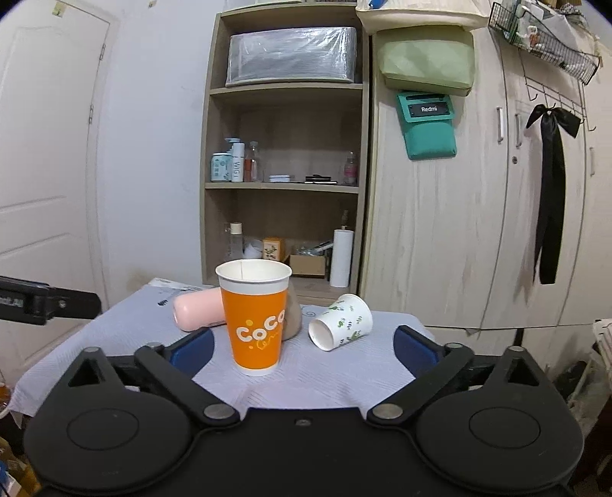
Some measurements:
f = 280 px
How far into the scene is point x=162, y=174, counting from the camera?
Somewhere near 118.3 centimetres.
How far is point x=533, y=180 from me, looking through this camera?
Maybe 58.4 centimetres.
How far from point x=334, y=205 is point x=533, y=180?
Somewhere around 70.5 centimetres.
I need the actual distance from point x=139, y=176 to point x=399, y=314, not the on-screen one.
131.0 centimetres or so.
how far away is point x=139, y=176 from the camera in this shot
Roughly 119.9 centimetres from the viewpoint.
